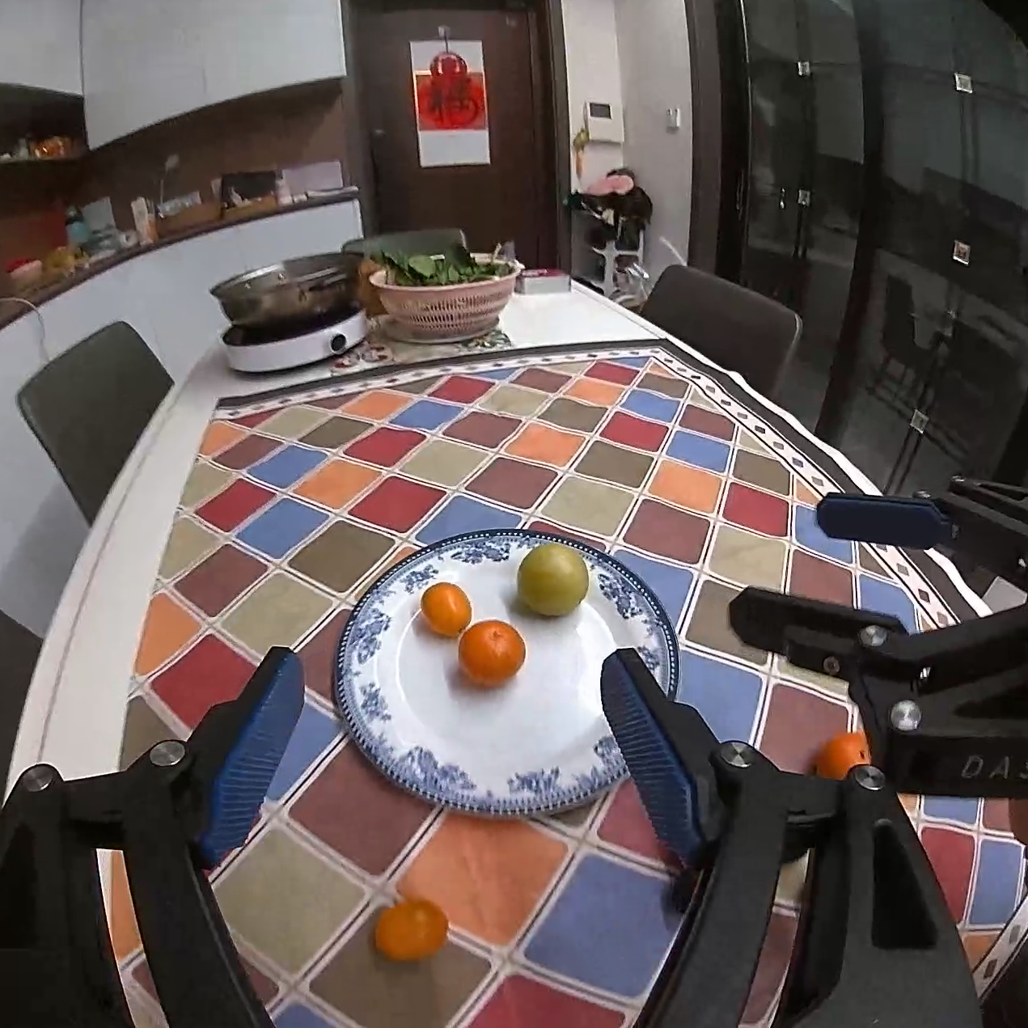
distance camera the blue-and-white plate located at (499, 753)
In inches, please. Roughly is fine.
10 in.

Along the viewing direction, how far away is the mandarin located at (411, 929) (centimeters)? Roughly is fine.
17 cm.

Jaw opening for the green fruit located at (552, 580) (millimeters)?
50 mm.

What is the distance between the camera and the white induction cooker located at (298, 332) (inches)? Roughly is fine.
27 in.

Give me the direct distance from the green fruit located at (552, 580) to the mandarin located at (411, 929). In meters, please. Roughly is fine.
0.22 m.

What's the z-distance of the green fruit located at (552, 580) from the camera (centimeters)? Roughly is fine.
32 cm.

